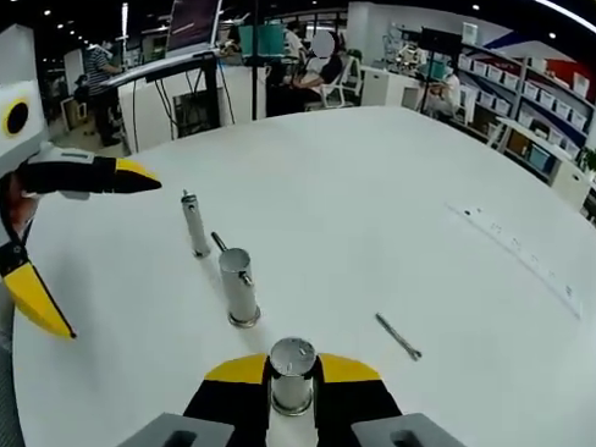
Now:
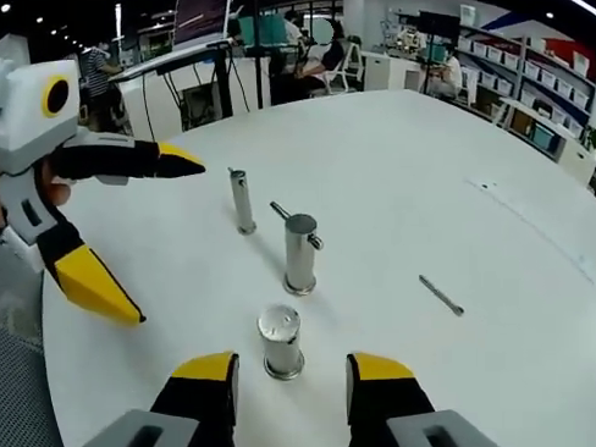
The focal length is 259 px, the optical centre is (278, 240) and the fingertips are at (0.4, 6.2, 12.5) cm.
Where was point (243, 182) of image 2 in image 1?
[193, 207]
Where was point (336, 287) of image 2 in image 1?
[282, 321]
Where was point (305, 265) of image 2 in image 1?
[246, 299]
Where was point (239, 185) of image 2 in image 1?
[190, 209]
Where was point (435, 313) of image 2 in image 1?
[390, 356]
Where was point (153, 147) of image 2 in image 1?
[111, 163]
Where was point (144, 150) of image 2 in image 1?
[102, 166]
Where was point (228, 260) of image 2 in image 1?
[179, 283]
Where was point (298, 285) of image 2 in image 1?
[241, 317]
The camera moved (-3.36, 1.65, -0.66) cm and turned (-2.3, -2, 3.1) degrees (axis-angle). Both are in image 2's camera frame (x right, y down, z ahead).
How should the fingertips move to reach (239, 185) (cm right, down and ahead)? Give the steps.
Match in image 1: (190, 209)
Lens distortion: too large to triangulate
Estimated depth ≈ 21.0 cm
Right of the camera = (x − centre x) × depth ÷ focal length = (239 − 278) × 21.0 ÷ 259 = -3.2 cm
Down from the camera = (y − centre y) × depth ÷ focal length = (185 − 240) × 21.0 ÷ 259 = -4.5 cm
Offset = (right, down, depth) − fingertips = (-3.2, -4.5, 21.0) − (0.4, 6.2, 12.5) = (-3.6, -10.7, 8.5) cm
Between the fingers? no
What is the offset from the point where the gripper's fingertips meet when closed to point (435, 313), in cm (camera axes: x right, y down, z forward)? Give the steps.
Match in image 1: (390, 356)
Lens distortion: too large to triangulate
Estimated depth ≈ 17.4 cm
Right of the camera ≈ 12.6 cm
Down from the camera ≈ 5.8 cm
Offset = (right, down, depth) − fingertips = (12.6, 5.8, 17.4) − (0.4, 6.2, 12.5) = (12.2, -0.4, 4.9) cm
Between the fingers? no
